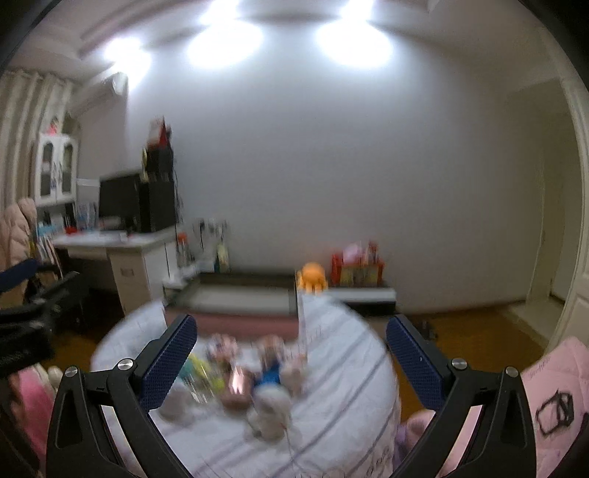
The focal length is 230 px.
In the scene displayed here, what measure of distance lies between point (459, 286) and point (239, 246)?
1.957 metres

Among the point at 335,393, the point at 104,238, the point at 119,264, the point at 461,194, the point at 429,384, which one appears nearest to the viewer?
the point at 429,384

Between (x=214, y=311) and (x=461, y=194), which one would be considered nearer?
(x=214, y=311)

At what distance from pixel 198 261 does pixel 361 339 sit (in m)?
1.479

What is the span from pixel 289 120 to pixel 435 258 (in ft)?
5.093

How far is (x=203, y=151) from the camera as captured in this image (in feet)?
4.721

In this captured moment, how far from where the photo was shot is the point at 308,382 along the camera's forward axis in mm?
307

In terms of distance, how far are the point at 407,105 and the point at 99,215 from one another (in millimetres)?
2636

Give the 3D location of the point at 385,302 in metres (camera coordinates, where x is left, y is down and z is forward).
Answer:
(-0.577, 0.302, 1.263)

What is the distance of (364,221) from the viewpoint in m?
1.539

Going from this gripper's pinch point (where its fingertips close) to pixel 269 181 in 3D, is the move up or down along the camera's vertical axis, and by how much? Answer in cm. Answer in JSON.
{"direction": "up", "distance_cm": 51.6}

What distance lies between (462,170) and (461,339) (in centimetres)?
139.3

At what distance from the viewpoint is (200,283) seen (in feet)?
2.033

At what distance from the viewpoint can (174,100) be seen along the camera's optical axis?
133.0cm

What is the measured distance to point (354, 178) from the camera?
146.8 centimetres

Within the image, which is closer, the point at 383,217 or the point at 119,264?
the point at 119,264

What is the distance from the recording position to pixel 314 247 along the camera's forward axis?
1.593 metres

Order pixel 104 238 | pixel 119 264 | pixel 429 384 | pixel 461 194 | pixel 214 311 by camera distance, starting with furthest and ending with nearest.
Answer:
1. pixel 461 194
2. pixel 104 238
3. pixel 119 264
4. pixel 214 311
5. pixel 429 384

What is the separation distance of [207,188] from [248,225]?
41.5 centimetres

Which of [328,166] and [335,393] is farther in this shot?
[328,166]

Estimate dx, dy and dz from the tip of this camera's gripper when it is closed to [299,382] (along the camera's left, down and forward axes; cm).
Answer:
(-1.3, 14.8, 15.6)

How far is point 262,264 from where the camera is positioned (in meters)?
1.636

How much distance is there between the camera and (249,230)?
1576 mm

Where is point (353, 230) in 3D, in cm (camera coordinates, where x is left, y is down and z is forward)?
(-45.2, -15.2, 155.7)

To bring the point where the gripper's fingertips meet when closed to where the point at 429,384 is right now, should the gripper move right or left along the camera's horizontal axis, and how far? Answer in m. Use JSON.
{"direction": "right", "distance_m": 0.051}

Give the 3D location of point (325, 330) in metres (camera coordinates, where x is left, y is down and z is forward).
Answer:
(-0.075, 0.162, 0.450)

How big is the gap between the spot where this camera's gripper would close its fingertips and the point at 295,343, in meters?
0.312
